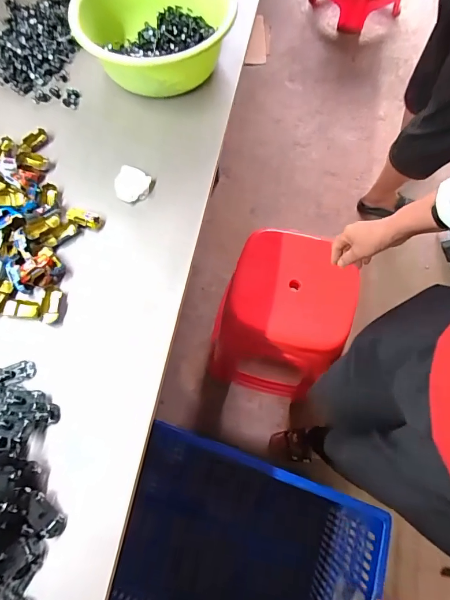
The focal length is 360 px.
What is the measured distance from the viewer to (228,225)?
1.52m

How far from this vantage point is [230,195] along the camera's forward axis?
5.138 feet

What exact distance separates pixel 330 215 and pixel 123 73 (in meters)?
1.10

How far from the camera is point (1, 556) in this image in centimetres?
45.4

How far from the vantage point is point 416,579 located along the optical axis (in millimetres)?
1127

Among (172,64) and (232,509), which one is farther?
(232,509)

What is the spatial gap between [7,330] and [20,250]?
137 mm

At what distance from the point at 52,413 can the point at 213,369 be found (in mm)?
702

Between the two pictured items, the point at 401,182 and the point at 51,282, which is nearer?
the point at 51,282

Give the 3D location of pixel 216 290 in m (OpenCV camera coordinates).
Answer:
(-0.035, -0.037, 1.423)

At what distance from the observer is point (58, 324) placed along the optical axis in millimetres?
595

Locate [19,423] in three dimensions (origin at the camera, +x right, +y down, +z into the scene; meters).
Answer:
(-0.293, 0.176, 0.515)

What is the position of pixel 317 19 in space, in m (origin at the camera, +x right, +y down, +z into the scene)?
(0.469, -1.428, 1.847)

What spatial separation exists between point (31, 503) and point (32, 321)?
0.874 feet

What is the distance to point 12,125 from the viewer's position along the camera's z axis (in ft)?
2.46

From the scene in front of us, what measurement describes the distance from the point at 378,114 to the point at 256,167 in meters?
0.63

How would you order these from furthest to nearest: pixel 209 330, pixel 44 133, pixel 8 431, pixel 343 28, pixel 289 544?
1. pixel 343 28
2. pixel 209 330
3. pixel 289 544
4. pixel 44 133
5. pixel 8 431

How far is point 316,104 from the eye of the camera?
1711 mm

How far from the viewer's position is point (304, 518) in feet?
3.65

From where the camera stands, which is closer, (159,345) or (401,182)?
(159,345)

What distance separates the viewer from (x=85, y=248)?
2.137ft

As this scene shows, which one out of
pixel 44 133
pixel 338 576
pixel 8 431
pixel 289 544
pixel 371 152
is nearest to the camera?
pixel 8 431

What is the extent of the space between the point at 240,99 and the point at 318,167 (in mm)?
499
